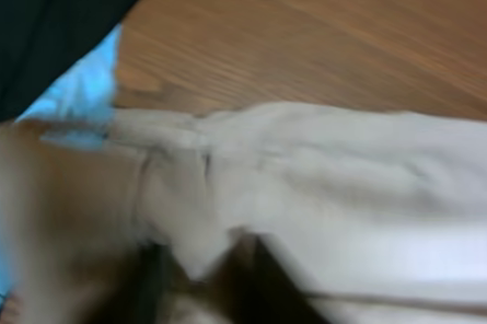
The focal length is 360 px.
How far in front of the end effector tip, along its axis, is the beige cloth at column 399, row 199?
Around 110 millimeters
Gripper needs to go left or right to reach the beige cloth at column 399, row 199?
Right
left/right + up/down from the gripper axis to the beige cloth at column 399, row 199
Right: 121 millimeters and down: 66 millimeters
